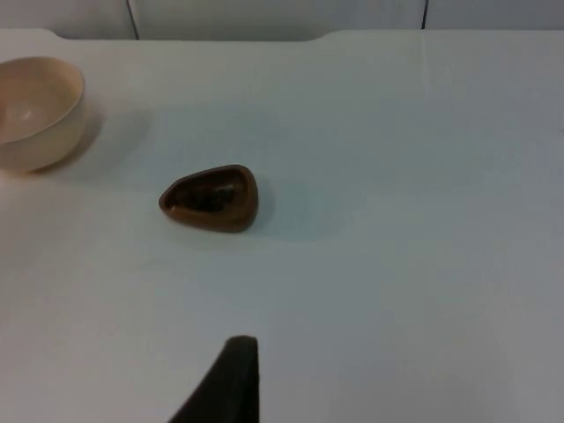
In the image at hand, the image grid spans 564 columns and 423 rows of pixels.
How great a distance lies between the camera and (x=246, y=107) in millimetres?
638

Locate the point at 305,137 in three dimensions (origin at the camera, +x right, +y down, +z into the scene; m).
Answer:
(0.027, -0.099, 0.596)

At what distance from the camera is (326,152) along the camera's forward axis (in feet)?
1.90

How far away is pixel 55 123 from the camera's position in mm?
520

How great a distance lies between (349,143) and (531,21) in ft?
1.06

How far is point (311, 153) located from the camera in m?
0.58

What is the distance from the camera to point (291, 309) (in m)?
0.45

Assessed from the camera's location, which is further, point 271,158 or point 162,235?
point 271,158

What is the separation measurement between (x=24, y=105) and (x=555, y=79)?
619 mm

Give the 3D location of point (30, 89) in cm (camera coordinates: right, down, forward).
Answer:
(-28.5, -15.7, 61.7)

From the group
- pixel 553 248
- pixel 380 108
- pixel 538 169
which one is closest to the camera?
pixel 553 248

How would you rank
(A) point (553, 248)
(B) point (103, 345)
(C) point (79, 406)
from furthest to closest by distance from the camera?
(A) point (553, 248)
(B) point (103, 345)
(C) point (79, 406)

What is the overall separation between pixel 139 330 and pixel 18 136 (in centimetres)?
30.8

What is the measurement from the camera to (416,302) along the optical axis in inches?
17.68

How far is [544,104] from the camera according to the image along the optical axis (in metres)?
0.61

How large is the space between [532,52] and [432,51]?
0.402ft

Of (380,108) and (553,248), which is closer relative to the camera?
(553,248)

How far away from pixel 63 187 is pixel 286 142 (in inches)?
9.44

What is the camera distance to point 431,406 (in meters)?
0.39

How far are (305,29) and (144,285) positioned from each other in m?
0.44

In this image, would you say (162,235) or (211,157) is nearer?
(162,235)

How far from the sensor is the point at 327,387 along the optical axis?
0.41 metres

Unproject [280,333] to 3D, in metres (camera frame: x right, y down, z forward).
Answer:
(0.000, 0.087, 0.438)
